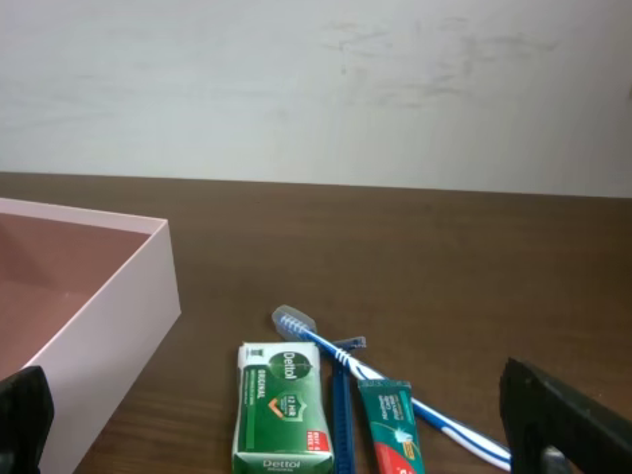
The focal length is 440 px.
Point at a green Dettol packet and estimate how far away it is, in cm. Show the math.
Pixel: (283, 445)
Endpoints: (240, 408), (322, 408)
Apparent size = 322 − 240 = 82 px
Actual size ≈ 4.8 cm
Depth = focal length × actual size ÷ apparent size = 440 × 4.8 ÷ 82 = 25.8 cm
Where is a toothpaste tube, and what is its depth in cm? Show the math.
Pixel: (385, 393)
Endpoints: (370, 430), (415, 423)
Apparent size = √((415 − 370)² + (430 − 423)²) = 46 px
Actual size ≈ 2.7 cm
Depth = focal length × actual size ÷ apparent size = 440 × 2.7 ÷ 46 = 25.8 cm
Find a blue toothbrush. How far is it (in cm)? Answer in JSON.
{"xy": [295, 325], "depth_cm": 33.4}
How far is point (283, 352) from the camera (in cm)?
29.7
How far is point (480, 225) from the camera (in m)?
0.513
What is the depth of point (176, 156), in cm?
63.8
